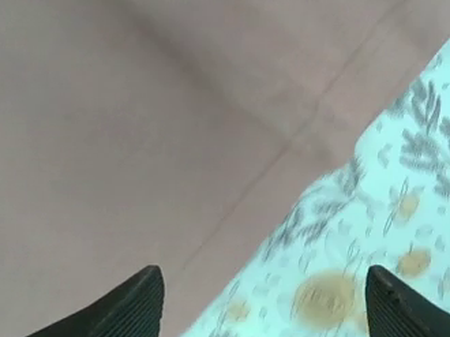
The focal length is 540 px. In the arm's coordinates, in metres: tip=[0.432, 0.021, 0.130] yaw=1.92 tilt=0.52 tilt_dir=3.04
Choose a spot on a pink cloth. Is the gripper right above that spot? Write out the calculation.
Pink cloth: pixel (90, 89)
Where the gripper would land: (206, 153)
Error right in the image ~ -0.049 m
Error up in the image ~ 0.033 m
Image right, in the arm's axes = (cos(yaw), sin(yaw)) = (cos(1.92), sin(1.92)) = (-0.342, 0.940)
Image up, in the arm's axes = (-sin(yaw), cos(yaw)) = (-0.940, -0.342)
Move = error right * image right + error up * image up = -0.049 * (-0.342, 0.940) + 0.033 * (-0.940, -0.342) = (-0.014, -0.057) m
New position = tip + move = (0.432, 0.021) + (-0.014, -0.057) = (0.418, -0.036) m
Length of the move = sqrt((-0.014)**2 + (-0.057)**2) = 0.059 m
Lined up (within 0.02 m)? 0.059 >= 0.02, so no
